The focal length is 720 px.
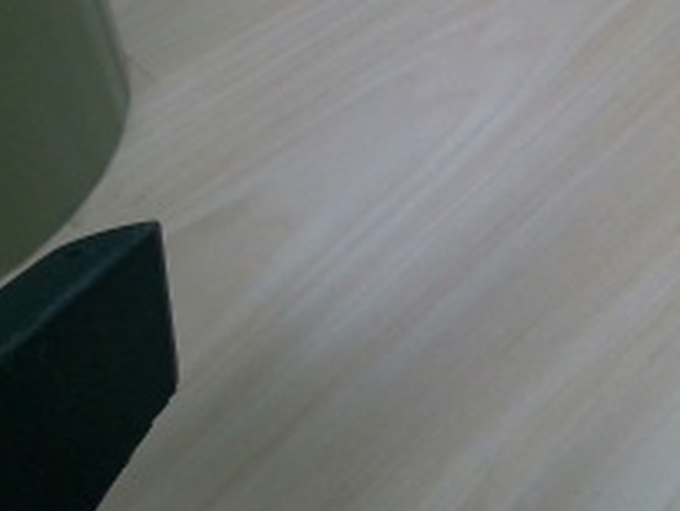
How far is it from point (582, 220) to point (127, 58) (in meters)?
0.176

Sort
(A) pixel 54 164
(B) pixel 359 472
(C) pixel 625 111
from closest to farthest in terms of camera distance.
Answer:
1. (B) pixel 359 472
2. (A) pixel 54 164
3. (C) pixel 625 111

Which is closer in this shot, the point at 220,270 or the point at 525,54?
the point at 220,270

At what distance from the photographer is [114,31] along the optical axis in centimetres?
25.0

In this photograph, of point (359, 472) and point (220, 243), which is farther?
point (220, 243)

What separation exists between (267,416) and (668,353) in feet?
0.387

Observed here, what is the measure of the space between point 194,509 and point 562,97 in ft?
0.590

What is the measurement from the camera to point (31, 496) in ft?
0.228

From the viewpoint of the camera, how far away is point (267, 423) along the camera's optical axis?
0.208m

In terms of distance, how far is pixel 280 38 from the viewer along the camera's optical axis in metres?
0.279

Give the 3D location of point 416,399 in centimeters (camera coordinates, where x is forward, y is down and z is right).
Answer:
(20.7, 4.1, 2.2)

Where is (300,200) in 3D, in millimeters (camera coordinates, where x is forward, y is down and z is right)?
(242, -18, -12)

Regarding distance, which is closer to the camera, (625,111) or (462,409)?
(462,409)

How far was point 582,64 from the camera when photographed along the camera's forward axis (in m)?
0.262

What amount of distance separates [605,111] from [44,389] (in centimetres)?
22.8

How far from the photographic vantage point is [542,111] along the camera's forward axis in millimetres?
252

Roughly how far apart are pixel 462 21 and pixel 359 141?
7.1cm

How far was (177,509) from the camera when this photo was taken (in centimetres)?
19.9

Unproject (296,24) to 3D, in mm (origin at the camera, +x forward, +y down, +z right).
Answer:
(281, -90, -16)

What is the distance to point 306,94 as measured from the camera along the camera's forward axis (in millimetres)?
264

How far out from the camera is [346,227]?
0.775ft

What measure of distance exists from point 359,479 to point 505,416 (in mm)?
43

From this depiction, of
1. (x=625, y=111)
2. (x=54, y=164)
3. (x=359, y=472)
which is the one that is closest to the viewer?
(x=359, y=472)
